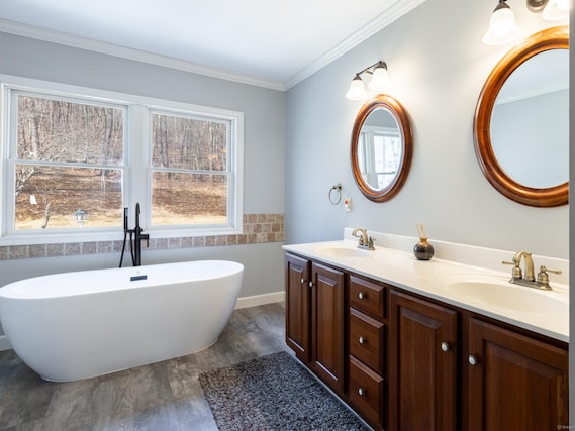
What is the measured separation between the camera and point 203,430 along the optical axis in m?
1.65

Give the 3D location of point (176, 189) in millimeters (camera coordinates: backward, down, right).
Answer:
(-3275, -288, -1216)

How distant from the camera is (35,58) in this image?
101 inches

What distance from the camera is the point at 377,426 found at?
1.53m

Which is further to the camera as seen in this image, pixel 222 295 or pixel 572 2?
pixel 222 295

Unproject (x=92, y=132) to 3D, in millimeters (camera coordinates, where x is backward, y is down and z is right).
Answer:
(-2885, -800, -1881)

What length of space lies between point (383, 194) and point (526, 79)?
41.3 inches

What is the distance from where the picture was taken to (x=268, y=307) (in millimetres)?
3525

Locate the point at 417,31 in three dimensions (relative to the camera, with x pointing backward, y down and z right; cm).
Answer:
(-203, -125, 88)

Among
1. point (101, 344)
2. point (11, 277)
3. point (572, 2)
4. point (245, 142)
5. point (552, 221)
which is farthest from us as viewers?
point (245, 142)

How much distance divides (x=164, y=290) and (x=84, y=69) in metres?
2.18

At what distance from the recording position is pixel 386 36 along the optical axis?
2.27m

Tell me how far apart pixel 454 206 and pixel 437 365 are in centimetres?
99

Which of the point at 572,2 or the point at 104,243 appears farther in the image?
the point at 104,243

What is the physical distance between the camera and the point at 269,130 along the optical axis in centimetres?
363

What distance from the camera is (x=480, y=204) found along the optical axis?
1.69m

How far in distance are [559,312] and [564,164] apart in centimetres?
65

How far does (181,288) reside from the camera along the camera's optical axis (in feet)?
7.45

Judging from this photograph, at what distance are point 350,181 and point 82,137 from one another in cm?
255

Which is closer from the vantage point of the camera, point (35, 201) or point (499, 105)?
point (499, 105)

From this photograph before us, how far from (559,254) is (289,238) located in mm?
2564

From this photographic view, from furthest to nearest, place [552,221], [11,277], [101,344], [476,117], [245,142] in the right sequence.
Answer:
1. [245,142]
2. [11,277]
3. [101,344]
4. [476,117]
5. [552,221]

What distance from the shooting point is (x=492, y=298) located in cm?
141
